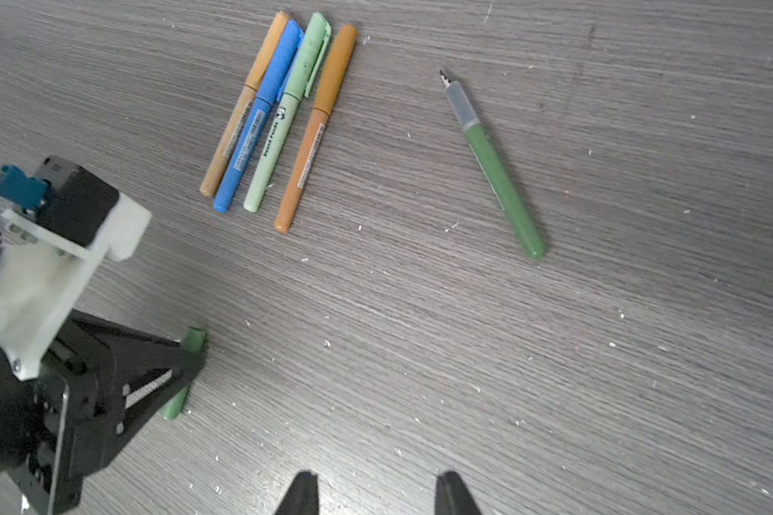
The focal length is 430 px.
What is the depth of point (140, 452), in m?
0.30
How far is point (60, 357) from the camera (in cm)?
21.4
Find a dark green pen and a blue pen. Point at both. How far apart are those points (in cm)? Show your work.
Dark green pen: at (473, 129), depth ≈ 25.1 cm
Blue pen: at (293, 35), depth ≈ 31.1 cm
Gap across the image ≈ 14.1 cm
Depth gap = 31.1 - 25.1 = 6.0 cm
Distance = √(gap across the image² + depth gap²) = √(14.1² + 6.0²) = 15.3 cm
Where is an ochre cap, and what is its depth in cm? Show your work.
Position in the image: (344, 42)
Opposite edges: (320, 110), (350, 25)
Span in the image = √((350 - 320)² + (110 - 25)²) = 90 px
Actual span ≈ 5.8 cm
Depth = focal length × actual span / span in the image = 430 × 5.8 / 90 = 27.7 cm
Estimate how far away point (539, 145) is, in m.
0.25
